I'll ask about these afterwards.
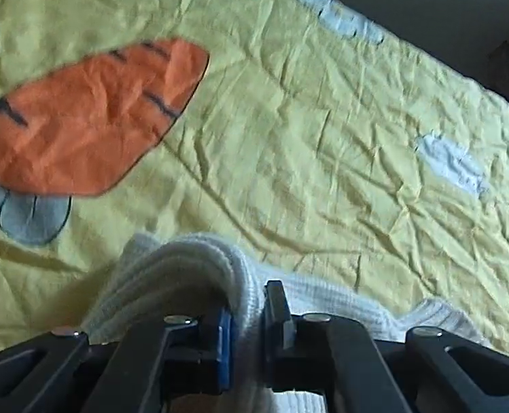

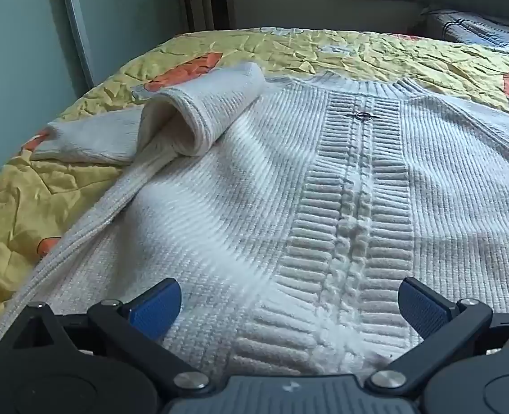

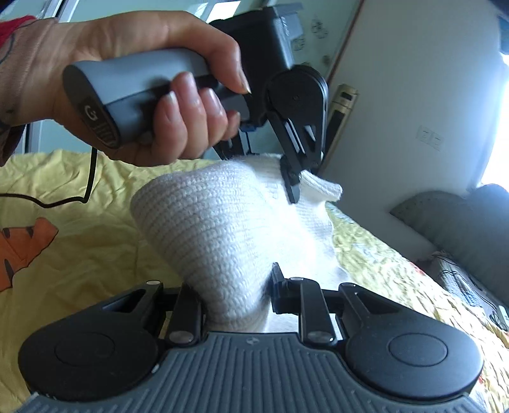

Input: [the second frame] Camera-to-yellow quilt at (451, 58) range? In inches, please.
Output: The camera depth at the yellow quilt at (451, 58) is 20.9 inches.
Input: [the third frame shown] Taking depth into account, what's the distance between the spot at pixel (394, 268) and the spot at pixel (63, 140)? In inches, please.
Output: Measured in 3D, the distance from the spot at pixel (394, 268) to the spot at pixel (63, 140) is 39.1 inches.
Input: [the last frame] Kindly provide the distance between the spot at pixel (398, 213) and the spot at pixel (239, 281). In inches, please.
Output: The actual distance between the spot at pixel (398, 213) and the spot at pixel (239, 281) is close to 56.0 inches.
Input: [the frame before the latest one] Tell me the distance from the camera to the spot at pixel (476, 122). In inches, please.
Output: The picture puts the spot at pixel (476, 122) at a depth of 12.9 inches.
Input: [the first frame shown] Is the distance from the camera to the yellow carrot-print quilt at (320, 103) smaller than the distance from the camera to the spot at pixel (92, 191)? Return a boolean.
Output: false
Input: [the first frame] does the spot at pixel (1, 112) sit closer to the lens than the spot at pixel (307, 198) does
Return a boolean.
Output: true
